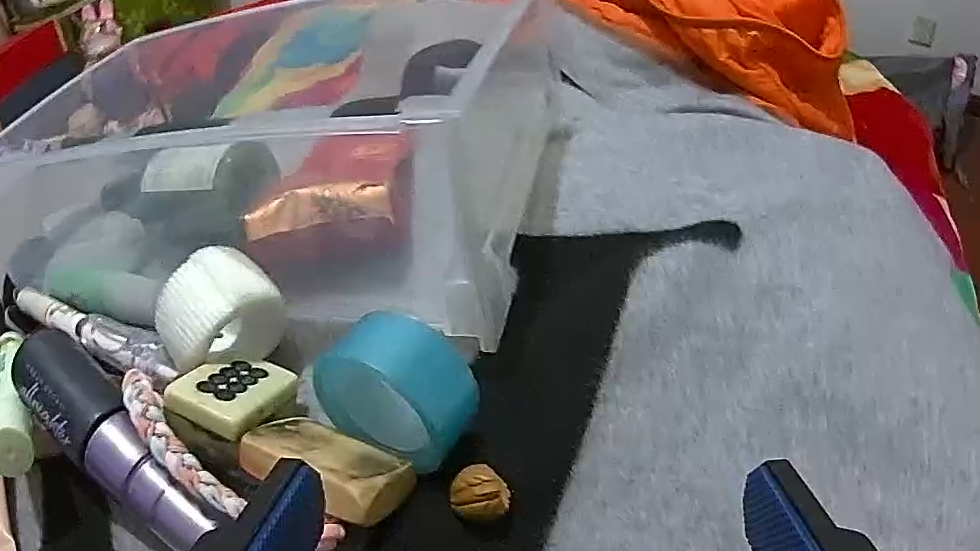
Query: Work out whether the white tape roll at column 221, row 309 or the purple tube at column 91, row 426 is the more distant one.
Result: the white tape roll
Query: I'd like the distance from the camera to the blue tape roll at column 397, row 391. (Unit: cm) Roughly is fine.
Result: 14 cm
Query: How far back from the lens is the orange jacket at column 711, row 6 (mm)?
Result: 446 mm
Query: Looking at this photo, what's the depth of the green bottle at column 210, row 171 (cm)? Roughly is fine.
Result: 16 cm
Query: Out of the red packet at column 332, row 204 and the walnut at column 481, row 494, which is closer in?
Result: the walnut
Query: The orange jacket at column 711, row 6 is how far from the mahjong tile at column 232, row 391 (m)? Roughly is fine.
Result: 0.46 m
